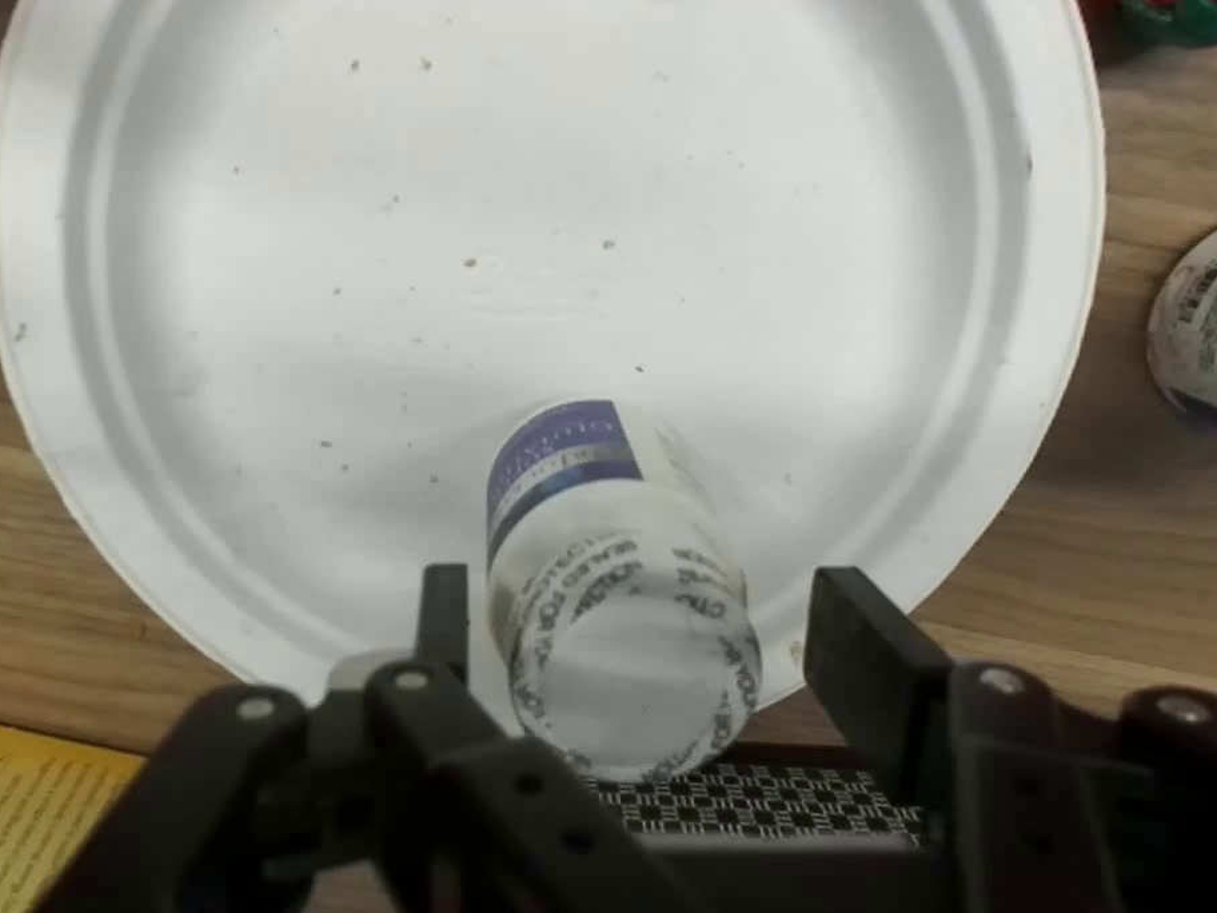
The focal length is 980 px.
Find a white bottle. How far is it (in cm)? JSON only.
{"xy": [623, 636], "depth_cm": 14.9}
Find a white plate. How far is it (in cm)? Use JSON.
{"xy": [374, 222], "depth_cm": 20.8}
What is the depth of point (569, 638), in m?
0.15
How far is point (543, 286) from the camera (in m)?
0.21
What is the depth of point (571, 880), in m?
0.08
